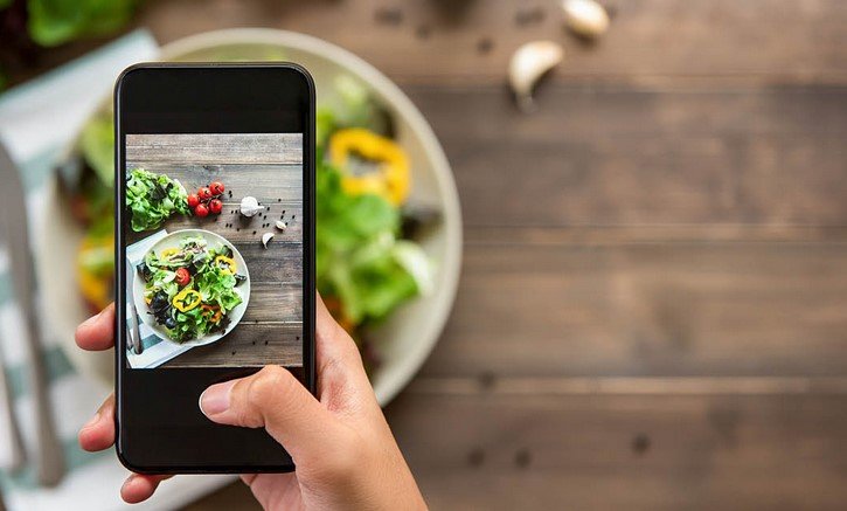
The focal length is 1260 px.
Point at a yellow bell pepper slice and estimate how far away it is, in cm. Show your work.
Location: (376, 153)
Endpoints: (333, 135), (408, 192)
Apparent size = √((408 − 333)² + (192 − 135)²) = 94 px
Real size ≈ 6.2 cm
Depth = focal length × real size ÷ apparent size = 1260 × 6.2 ÷ 94 = 83.1 cm
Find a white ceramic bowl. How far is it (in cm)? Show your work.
Location: (428, 190)
Endpoints: (42, 228), (456, 193)
Apparent size = √((456 − 42)² + (228 − 193)²) = 415 px
Real size ≈ 26.7 cm
Depth = focal length × real size ÷ apparent size = 1260 × 26.7 ÷ 415 = 81.1 cm
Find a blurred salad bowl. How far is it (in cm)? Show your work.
Location: (354, 208)
Endpoints: (46, 201), (459, 215)
Apparent size = √((459 − 46)² + (215 − 201)²) = 413 px
Real size ≈ 26.6 cm
Depth = focal length × real size ÷ apparent size = 1260 × 26.6 ÷ 413 = 81.2 cm
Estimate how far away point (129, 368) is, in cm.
65.2
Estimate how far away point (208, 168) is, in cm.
64.8
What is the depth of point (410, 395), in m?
0.869
